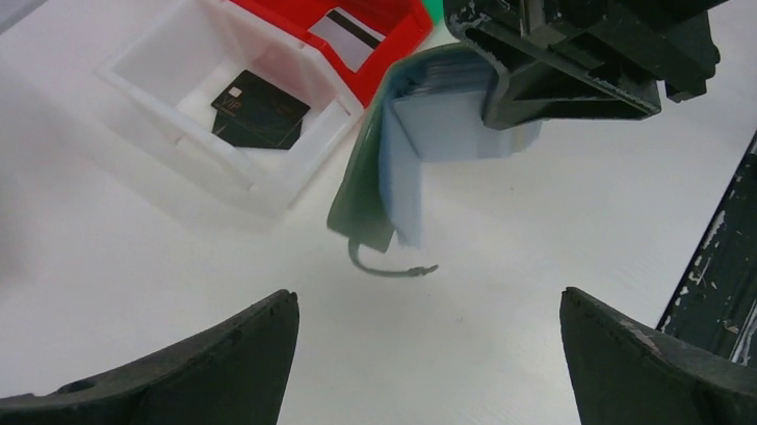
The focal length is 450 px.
### which way from the gripper is the red bin at (388, 15) in the image, left or right?
A. right
B. left
B

### Which horizontal direction in the frame should the gripper slide to line up with the black card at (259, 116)?
A. left
B. right
A

### When the black card is moved to the white bin at (207, 41), is the motion up or down in the image?
A. up
B. down
A

